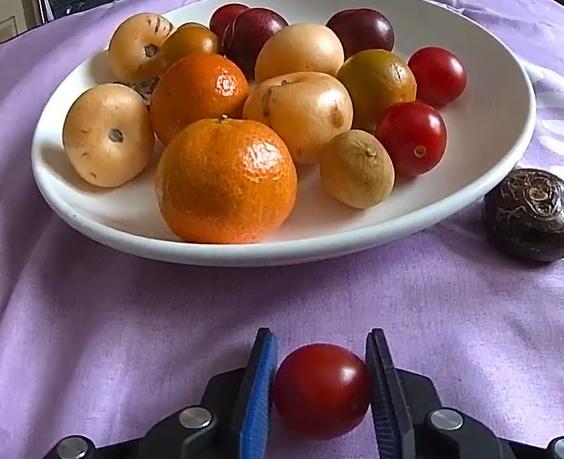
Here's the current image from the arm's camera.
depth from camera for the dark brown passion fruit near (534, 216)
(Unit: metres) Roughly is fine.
About 0.13 m.

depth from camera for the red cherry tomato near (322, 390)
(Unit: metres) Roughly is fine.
About 0.10 m.

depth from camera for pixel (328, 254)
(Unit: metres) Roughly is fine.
About 0.12 m.

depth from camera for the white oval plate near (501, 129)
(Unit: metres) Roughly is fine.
About 0.16 m.

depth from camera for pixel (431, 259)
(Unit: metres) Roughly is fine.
About 0.15 m.

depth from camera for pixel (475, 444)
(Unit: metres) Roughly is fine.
About 0.06 m.

